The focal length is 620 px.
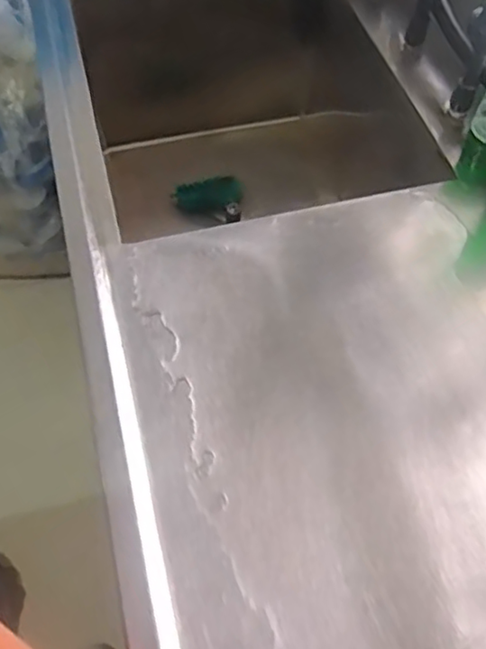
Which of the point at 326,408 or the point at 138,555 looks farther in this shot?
the point at 326,408

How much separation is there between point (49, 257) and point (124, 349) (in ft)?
2.932

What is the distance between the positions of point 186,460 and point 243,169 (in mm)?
784

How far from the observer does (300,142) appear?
48.62 inches

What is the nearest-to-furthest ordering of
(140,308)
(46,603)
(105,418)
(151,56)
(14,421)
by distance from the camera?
(105,418) < (140,308) < (151,56) < (46,603) < (14,421)

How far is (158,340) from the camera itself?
63.8cm

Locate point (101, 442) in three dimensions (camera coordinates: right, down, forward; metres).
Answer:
(-0.130, 0.107, 0.584)

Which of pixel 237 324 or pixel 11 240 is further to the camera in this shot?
pixel 11 240

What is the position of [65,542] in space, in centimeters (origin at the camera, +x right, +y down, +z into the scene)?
(-37.4, 45.7, 136.6)

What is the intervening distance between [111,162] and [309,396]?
0.772 metres

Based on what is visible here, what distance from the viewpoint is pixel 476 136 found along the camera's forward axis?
2.364 feet

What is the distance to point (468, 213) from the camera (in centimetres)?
78.8

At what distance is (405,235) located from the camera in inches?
35.03

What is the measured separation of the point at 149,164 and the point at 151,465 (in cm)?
76.2

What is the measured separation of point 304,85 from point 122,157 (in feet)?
1.272

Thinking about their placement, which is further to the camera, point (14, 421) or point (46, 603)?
point (14, 421)

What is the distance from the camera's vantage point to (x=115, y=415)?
1.934ft

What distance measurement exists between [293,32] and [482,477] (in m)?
0.853

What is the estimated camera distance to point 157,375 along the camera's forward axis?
0.615m

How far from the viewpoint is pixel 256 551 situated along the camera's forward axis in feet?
1.788

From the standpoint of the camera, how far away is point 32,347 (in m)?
1.617

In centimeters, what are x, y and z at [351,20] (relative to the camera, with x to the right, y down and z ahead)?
(19.0, -53.5, 103.5)

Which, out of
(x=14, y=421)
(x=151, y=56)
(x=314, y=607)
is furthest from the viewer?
(x=14, y=421)
